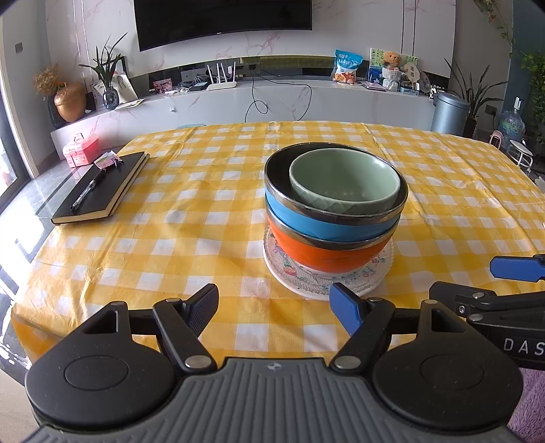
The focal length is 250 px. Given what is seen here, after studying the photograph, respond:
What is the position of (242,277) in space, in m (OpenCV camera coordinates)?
(-0.032, 0.053, 0.264)

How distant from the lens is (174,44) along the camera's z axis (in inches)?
53.48

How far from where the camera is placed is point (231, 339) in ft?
0.70

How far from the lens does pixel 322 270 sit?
0.702 ft

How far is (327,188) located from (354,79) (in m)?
1.67

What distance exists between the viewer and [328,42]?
137.0 cm

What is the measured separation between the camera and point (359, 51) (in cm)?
139.4

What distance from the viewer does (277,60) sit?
1.50 m

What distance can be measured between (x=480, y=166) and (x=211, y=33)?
165.8cm

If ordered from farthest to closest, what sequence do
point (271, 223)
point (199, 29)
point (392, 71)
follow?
point (392, 71) > point (199, 29) > point (271, 223)

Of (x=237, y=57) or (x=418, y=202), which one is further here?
(x=237, y=57)

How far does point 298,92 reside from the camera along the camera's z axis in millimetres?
1423

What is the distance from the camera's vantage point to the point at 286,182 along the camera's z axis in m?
0.21

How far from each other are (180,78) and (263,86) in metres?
0.69

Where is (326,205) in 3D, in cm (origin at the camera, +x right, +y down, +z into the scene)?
(3.8, -1.6, 17.8)

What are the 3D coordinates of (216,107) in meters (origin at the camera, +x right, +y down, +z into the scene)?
(-0.368, -0.775, 1.482)

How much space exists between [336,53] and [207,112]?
0.98m

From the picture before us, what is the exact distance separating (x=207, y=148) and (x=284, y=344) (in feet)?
1.42

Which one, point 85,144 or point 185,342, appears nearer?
point 185,342

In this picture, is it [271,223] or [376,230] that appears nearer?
[376,230]

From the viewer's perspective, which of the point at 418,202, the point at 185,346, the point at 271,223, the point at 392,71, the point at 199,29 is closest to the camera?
the point at 185,346

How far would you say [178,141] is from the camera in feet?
1.80

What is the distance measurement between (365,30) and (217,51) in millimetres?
1043
